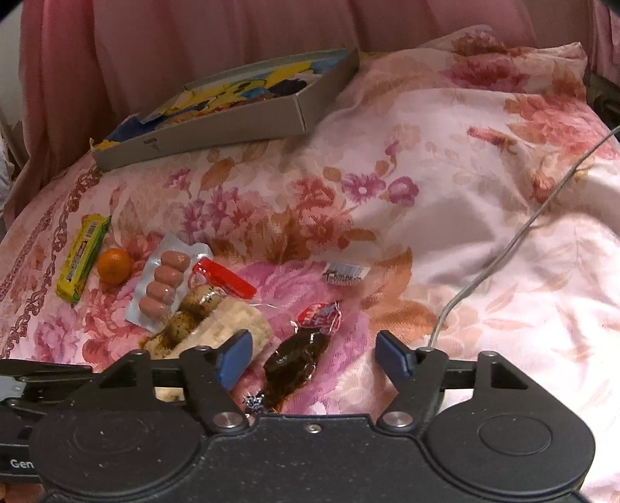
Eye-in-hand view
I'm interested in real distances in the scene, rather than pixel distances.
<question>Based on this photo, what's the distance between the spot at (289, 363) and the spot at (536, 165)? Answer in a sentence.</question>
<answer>The 3D distance between the spot at (289, 363) and the spot at (536, 165) comes to 9.5 in.</answer>
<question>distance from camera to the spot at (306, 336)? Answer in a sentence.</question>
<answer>From where the picture was taken, the spot at (306, 336) is about 6.7 in away.</answer>
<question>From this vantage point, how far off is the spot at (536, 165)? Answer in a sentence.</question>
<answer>From the lens, the spot at (536, 165) is about 6.9 in away.</answer>
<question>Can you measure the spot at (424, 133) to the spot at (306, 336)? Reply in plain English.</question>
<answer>Straight-line distance, the spot at (424, 133) to the spot at (306, 336): 6.9 in.</answer>
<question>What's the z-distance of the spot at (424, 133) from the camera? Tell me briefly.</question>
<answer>The spot at (424, 133) is at a depth of 7.9 in.</answer>
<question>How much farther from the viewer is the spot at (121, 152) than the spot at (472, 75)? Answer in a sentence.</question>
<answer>Subtracting the depth of the spot at (472, 75) from that of the spot at (121, 152) gives 1.9 in.</answer>
